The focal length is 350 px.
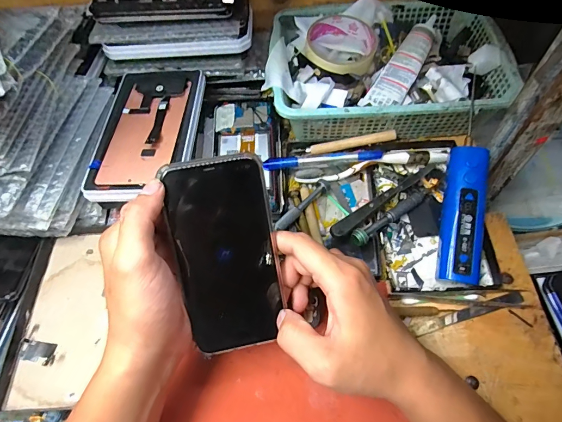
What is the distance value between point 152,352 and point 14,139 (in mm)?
242

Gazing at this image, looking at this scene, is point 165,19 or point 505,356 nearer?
point 505,356

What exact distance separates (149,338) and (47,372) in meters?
0.163

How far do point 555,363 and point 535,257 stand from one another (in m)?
0.181

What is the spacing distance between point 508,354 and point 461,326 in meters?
0.043

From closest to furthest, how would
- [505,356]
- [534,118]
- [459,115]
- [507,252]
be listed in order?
[534,118] < [505,356] < [507,252] < [459,115]

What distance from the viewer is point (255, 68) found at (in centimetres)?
46.3

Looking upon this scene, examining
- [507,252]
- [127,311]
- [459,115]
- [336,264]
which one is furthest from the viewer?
[459,115]

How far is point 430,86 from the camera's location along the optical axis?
1.333 ft

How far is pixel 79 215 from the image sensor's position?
38.1 cm

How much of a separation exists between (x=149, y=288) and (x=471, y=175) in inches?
11.63

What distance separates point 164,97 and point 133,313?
11.00 inches

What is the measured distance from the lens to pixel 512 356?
0.312 meters

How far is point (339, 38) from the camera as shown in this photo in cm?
44.5

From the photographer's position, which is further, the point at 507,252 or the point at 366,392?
the point at 507,252

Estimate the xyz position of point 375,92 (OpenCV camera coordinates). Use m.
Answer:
(0.108, -0.135, 0.404)

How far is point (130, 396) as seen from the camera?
9.09 inches

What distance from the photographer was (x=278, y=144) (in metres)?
0.425

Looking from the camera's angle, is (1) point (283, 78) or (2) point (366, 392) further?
(1) point (283, 78)

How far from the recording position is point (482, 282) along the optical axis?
0.338 m

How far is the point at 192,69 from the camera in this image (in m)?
0.431

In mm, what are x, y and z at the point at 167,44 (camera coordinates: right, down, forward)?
(-132, -193, 414)

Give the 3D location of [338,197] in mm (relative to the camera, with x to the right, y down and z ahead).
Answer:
(66, -15, 404)
